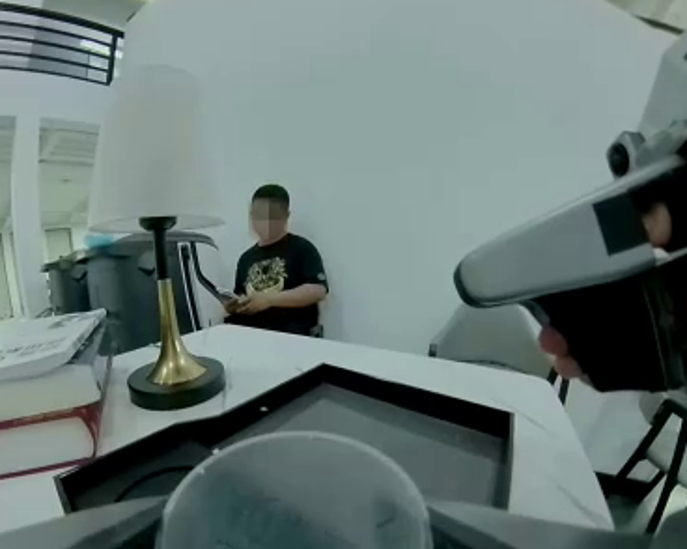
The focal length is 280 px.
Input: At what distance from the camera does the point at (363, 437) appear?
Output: 22.8 centimeters.
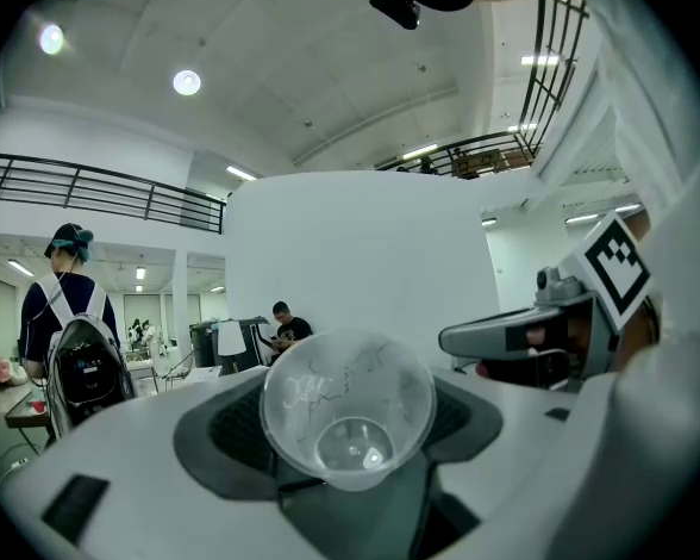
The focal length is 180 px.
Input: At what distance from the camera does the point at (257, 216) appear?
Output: 264.2 centimeters.
